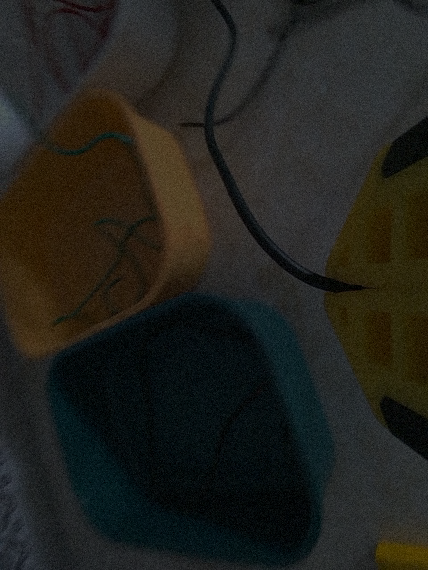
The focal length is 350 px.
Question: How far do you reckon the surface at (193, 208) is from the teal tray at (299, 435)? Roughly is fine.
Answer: 16 cm.

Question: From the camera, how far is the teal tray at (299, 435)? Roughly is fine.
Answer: 18 cm.

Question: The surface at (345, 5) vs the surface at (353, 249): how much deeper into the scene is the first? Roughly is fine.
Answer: 13 cm.

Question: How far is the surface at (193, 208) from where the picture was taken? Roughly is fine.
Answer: 25 cm.

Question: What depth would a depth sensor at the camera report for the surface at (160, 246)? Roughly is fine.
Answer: 30 cm.

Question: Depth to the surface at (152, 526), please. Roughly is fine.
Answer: 27 cm.

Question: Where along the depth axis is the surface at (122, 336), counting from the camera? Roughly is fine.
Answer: 28 cm.

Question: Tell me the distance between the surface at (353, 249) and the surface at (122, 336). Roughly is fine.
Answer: 23 cm.

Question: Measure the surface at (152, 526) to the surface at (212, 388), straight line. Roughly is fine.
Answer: 12 cm.

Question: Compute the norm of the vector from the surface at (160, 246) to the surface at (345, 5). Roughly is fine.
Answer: 21 cm.

